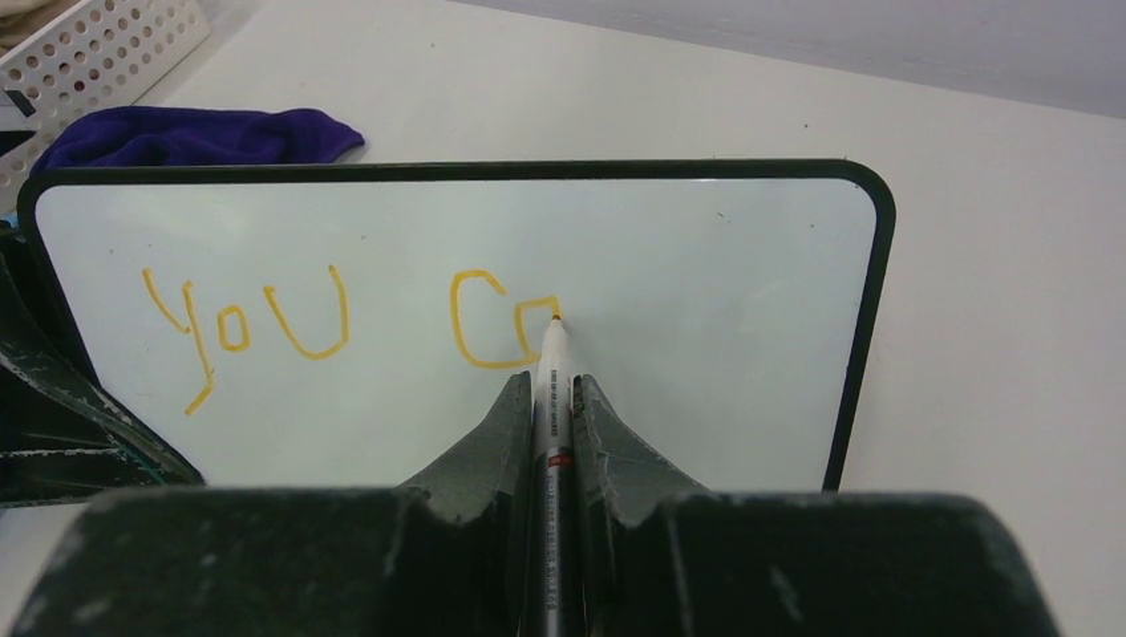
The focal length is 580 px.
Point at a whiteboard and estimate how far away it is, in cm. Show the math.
Pixel: (311, 305)
Endpoints: (73, 325), (870, 325)
Span in the image = 870 - 73 = 797 px
Real span ≈ 29.0 cm
Depth = focal length · real span / span in the image = 580 · 29.0 / 797 = 21.1 cm
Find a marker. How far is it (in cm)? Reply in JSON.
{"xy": [553, 597], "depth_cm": 8.3}
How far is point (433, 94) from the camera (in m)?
0.492
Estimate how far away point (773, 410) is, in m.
0.202
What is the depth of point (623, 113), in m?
0.476
